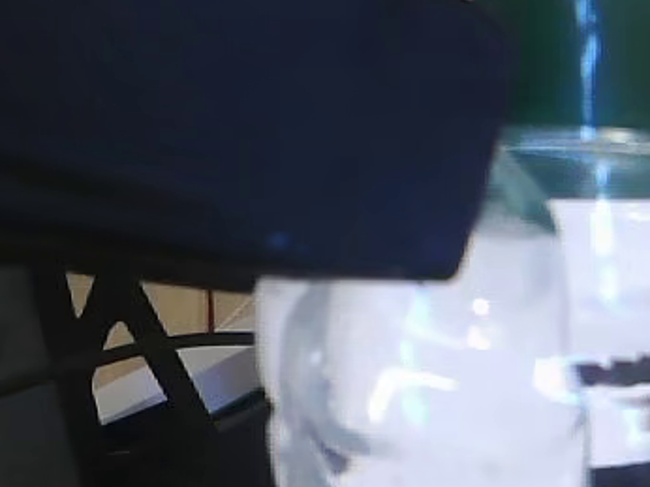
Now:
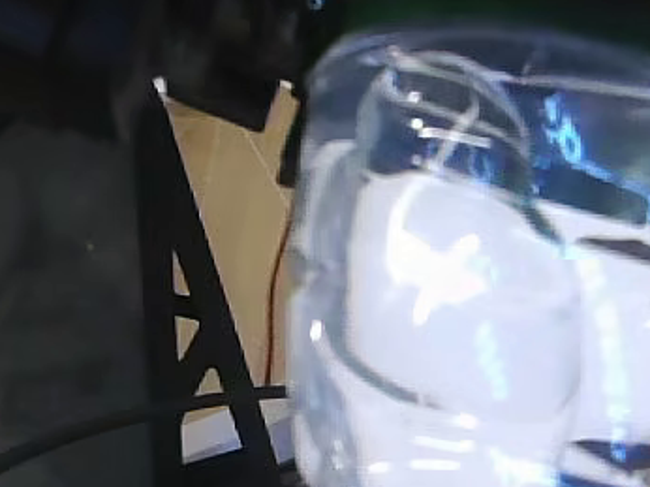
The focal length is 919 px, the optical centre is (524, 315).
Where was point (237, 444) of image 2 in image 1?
[161, 397]
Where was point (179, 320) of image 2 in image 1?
[71, 276]
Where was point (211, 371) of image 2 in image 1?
[118, 324]
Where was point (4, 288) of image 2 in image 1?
out of view
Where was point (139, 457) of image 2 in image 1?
[51, 423]
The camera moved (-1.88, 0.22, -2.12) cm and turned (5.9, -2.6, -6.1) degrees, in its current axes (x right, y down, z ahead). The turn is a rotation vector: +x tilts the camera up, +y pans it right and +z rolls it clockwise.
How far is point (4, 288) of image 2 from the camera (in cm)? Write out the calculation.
Same point in image 1: out of view, so can't triangulate
Estimated depth ≈ 46.0 cm
